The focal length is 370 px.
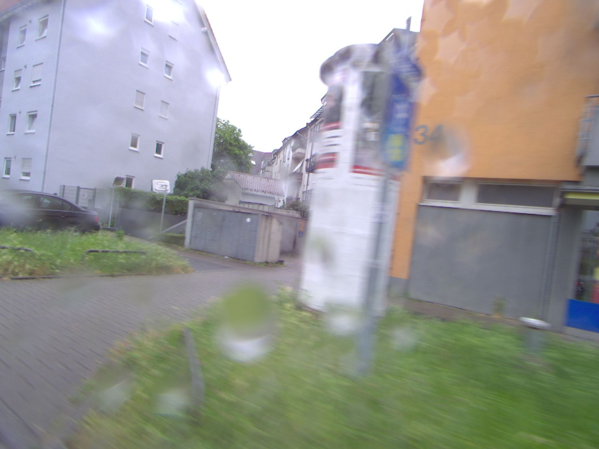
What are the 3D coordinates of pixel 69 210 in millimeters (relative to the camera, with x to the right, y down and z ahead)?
(-6989, -397, 11043)

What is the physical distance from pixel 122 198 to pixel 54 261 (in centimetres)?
1199

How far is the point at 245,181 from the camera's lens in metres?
40.7

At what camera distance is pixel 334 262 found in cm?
547

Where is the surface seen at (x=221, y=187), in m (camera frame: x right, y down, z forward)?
(-5.39, -2.46, 25.29)

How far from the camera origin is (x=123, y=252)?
26.8 feet

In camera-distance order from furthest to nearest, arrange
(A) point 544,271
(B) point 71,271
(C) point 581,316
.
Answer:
(A) point 544,271 > (C) point 581,316 > (B) point 71,271

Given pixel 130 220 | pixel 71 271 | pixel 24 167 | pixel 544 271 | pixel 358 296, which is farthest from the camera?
pixel 24 167

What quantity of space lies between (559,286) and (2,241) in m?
11.0

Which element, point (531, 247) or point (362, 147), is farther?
point (531, 247)

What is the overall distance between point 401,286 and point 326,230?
4.91m

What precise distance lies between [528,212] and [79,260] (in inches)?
374

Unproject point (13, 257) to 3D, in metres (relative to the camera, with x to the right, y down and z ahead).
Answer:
(-4.93, 0.54, 6.24)

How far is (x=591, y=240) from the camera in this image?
8.49m

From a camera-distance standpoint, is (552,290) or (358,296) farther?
(552,290)

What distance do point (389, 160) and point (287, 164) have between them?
52558 mm

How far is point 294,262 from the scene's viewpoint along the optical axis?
1520cm

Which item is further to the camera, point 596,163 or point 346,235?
point 596,163

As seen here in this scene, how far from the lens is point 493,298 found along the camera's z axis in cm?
858

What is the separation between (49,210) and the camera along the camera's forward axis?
34.7 feet

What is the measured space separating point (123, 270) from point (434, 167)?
7700 mm

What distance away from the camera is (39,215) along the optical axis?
10.3m

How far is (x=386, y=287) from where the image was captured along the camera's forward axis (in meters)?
3.17
